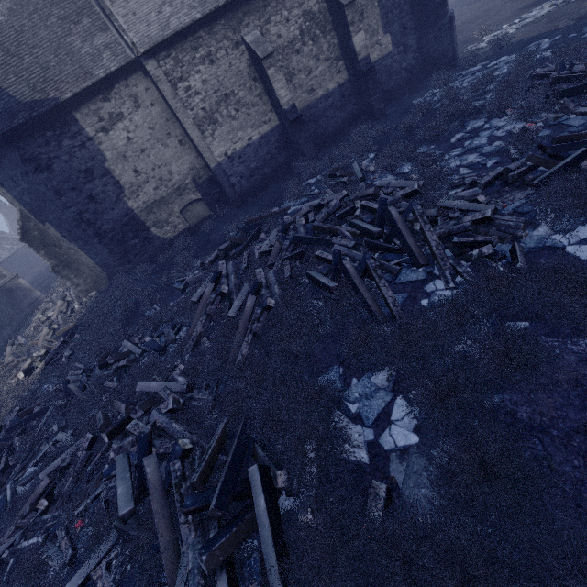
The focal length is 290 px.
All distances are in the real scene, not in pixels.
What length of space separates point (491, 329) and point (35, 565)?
27.1ft

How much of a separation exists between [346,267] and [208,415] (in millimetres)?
4013

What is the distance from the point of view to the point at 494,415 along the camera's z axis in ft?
11.9

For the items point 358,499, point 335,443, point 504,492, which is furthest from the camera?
point 335,443

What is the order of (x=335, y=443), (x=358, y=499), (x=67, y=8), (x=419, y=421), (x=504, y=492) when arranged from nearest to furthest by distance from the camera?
1. (x=504, y=492)
2. (x=358, y=499)
3. (x=419, y=421)
4. (x=335, y=443)
5. (x=67, y=8)

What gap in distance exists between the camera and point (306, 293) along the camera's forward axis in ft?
21.8

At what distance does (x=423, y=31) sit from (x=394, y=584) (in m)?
21.1

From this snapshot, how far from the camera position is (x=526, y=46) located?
1266 centimetres

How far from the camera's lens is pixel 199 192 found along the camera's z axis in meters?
14.9

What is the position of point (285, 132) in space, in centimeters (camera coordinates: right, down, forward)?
(-39, -802, 1462)

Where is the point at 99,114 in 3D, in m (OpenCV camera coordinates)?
(-7.98, -7.37, 12.07)

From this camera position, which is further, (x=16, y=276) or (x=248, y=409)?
(x=16, y=276)

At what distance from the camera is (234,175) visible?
14500 millimetres

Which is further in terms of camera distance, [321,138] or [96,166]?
[321,138]

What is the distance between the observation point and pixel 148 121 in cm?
1282

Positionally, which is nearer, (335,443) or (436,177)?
(335,443)

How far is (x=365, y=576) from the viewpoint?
9.64 feet

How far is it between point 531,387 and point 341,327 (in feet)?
9.28

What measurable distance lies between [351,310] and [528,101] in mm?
8286

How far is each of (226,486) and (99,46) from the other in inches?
622

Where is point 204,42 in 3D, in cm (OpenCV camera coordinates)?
(-365, -1025, 1199)

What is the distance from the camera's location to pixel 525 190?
6039 millimetres

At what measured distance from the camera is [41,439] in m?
7.85
